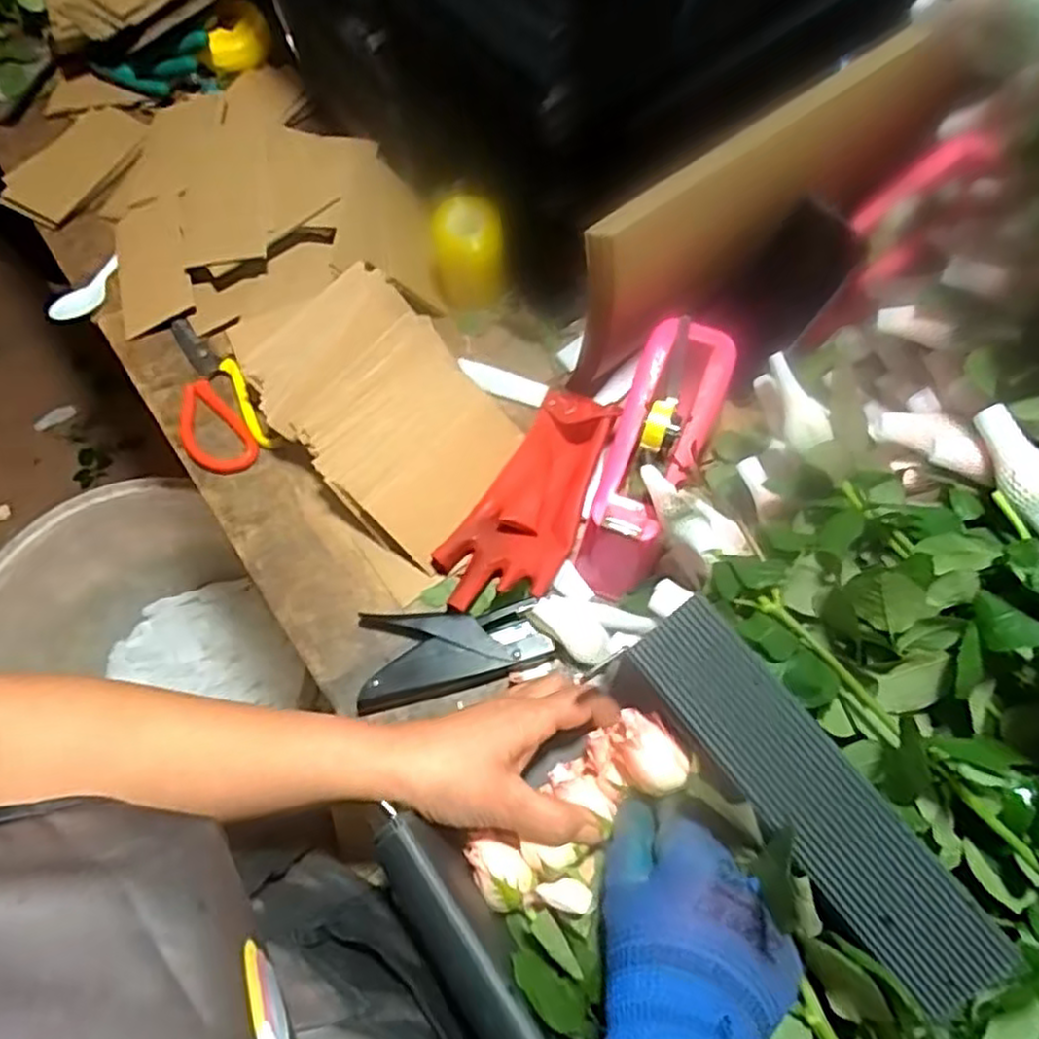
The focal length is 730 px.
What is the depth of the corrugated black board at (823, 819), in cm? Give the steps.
Edge pixels: (655, 628), (981, 992)
True size ≈ 23.9 cm
Apparent size = √((981 - 655)² + (992 - 628)²) = 489 px
Depth = focal length × true size / apparent size = 730 × 23.9 / 489 = 35.7 cm
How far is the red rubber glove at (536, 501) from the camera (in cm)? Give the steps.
Edge pixels: (608, 406), (458, 612)
True size ≈ 20.4 cm
Apparent size = √((608 - 458)² + (612 - 406)²) = 255 px
Depth = focal length × true size / apparent size = 730 × 20.4 / 255 = 58.4 cm
